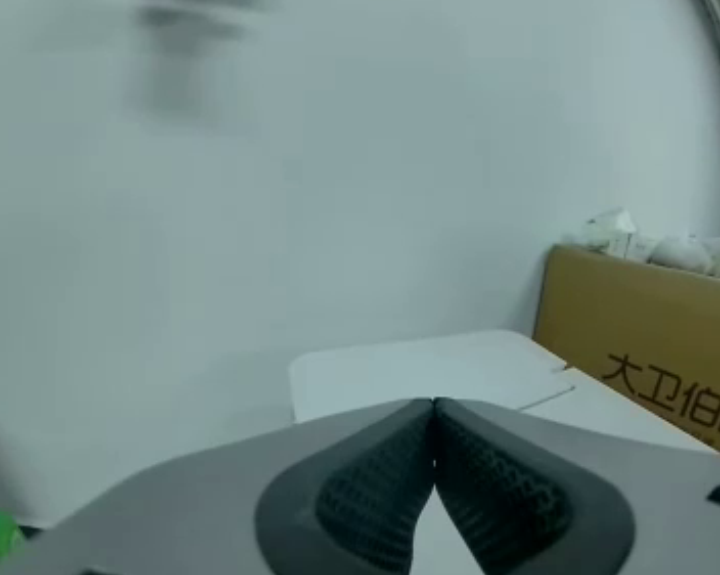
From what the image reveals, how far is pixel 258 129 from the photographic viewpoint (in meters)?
0.422

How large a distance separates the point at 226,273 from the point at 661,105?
1520 mm

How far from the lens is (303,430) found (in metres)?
0.094

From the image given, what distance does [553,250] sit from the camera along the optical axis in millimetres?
670

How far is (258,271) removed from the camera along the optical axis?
48.2 cm

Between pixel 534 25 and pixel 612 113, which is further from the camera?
pixel 612 113

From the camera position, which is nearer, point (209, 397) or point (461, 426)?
point (461, 426)

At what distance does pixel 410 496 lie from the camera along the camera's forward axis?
0.315 feet

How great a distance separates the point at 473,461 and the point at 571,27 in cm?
97.1

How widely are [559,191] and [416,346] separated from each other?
54.1 centimetres

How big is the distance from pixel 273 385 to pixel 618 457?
545mm

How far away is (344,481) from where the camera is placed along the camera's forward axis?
74mm

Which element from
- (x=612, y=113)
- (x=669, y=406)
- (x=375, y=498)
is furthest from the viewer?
(x=612, y=113)

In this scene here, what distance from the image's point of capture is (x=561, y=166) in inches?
24.06

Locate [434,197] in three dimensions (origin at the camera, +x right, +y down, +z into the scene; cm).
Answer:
(13.3, -16.5, 53.6)

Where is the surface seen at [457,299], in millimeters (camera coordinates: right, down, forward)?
(198, 28, 617)

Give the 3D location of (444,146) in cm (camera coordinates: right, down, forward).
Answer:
(14.8, -25.9, 51.1)

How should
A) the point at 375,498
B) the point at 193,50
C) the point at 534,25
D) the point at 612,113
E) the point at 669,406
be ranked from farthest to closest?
1. the point at 612,113
2. the point at 534,25
3. the point at 669,406
4. the point at 193,50
5. the point at 375,498

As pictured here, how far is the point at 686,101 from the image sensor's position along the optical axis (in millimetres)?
776

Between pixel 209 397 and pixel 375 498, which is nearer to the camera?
pixel 375 498

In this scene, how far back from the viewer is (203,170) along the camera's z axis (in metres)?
0.417

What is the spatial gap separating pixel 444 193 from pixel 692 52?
6.152 ft

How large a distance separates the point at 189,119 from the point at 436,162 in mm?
405
